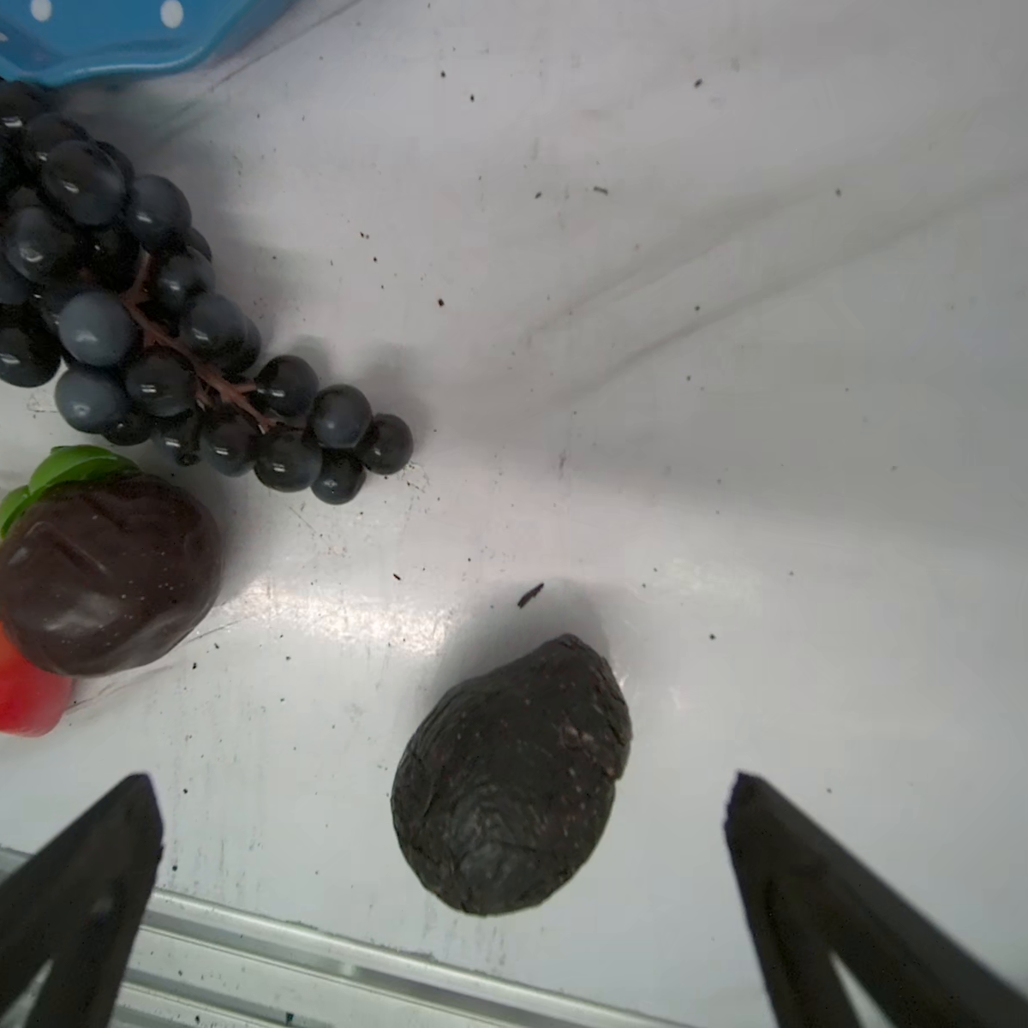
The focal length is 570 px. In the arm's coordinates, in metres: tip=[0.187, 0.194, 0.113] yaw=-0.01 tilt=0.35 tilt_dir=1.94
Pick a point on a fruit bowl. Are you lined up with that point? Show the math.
Fruit bowl: pixel (41, 40)
Going straight down, the gripper lands at: (487, 606)
Gap right in the picture: about -0.138 m
Gap up in the picture: about 0.167 m
Picture right, in the arm's axes = (cos(yaw), sin(yaw)) = (cos(-0.01), sin(-0.01)) = (1.000, -0.010)
Picture up, in the arm's axes = (-sin(yaw), cos(yaw)) = (0.010, 1.000)
Move = gap right * picture right + gap up * picture up = -0.138 * (1.000, -0.010) + 0.167 * (0.010, 1.000) = (-0.136, 0.168) m
New position = tip + move = (0.187, 0.194) + (-0.136, 0.168) = (0.051, 0.362) m
Distance to move = sqrt((-0.136)^2 + 0.168^2) = 0.216 m
Lined up (within 0.02 m)? 0.216 >= 0.02, so no
